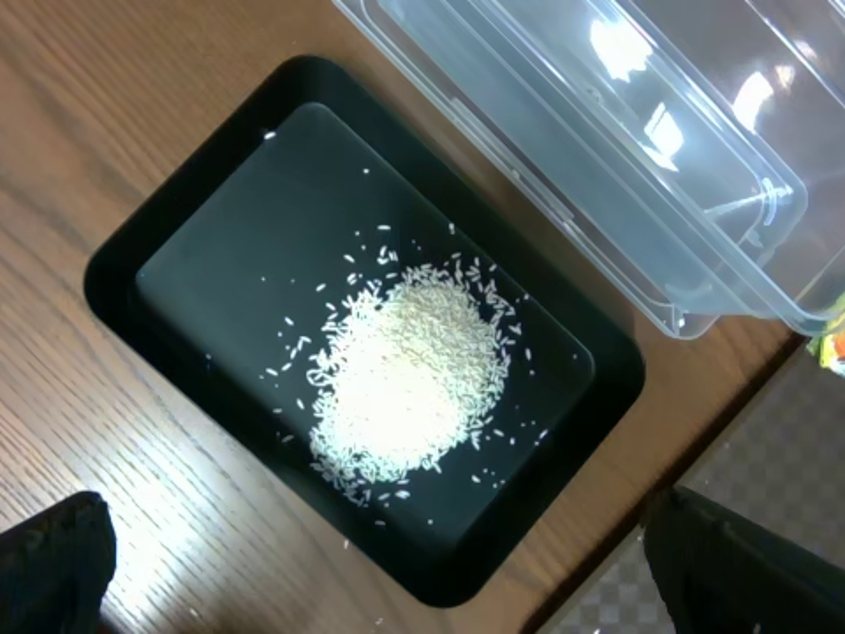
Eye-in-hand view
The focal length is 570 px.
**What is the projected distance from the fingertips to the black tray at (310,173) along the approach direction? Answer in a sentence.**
Counting only the direction the gripper points, the black tray is ahead of the jaw tips by 281 millimeters.

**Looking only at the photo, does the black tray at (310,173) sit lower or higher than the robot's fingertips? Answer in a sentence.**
In the photo, the black tray at (310,173) appears higher than the robot's fingertips.

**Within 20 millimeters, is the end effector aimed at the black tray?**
No.

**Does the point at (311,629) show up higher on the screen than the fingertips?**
No.

